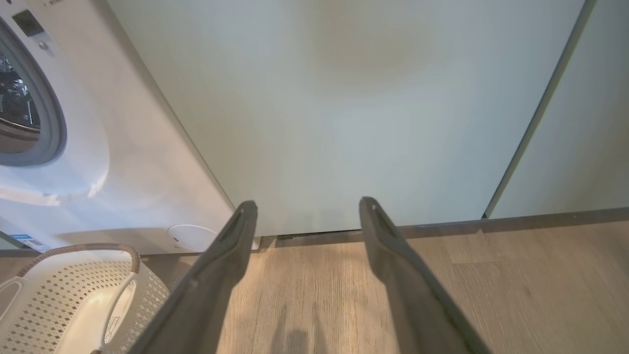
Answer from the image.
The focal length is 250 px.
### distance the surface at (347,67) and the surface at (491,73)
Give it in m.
0.140 meters

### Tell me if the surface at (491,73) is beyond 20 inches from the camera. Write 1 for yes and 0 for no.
0

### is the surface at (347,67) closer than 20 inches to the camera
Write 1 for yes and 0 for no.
1

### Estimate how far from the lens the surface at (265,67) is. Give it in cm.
23.5 centimeters

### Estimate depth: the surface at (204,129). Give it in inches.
11.4 inches

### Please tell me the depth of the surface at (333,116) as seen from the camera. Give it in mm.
275 millimeters

